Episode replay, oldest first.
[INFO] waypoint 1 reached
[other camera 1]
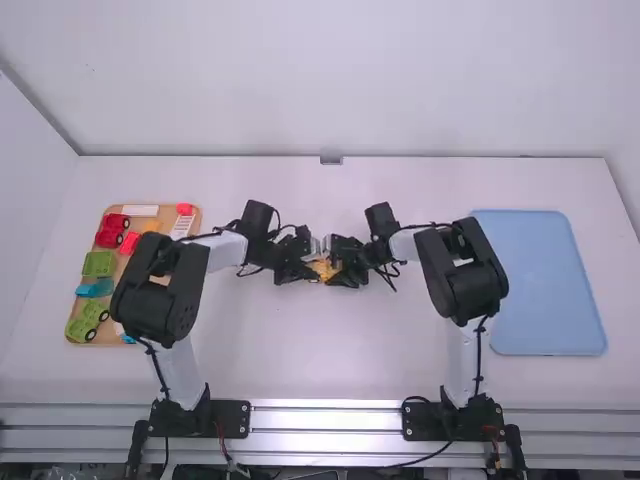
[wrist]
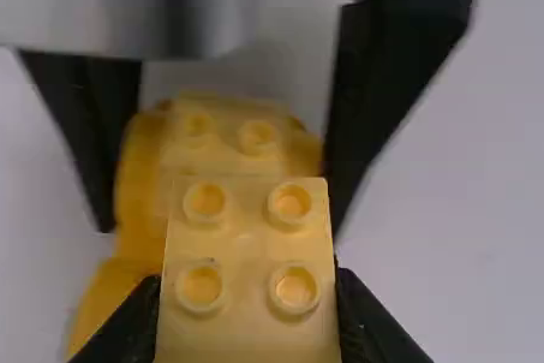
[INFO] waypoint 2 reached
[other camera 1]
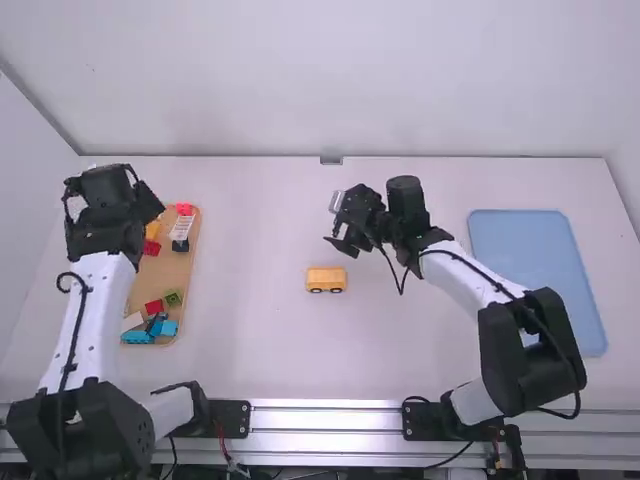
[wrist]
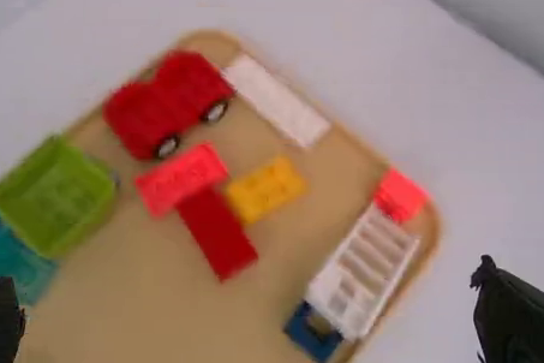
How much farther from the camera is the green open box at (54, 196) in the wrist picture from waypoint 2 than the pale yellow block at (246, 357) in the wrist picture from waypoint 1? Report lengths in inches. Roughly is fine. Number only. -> 10
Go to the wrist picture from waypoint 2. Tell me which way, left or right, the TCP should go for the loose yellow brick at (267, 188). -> right
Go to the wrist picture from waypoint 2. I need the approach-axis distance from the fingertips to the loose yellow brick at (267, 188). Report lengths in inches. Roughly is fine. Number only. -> 9
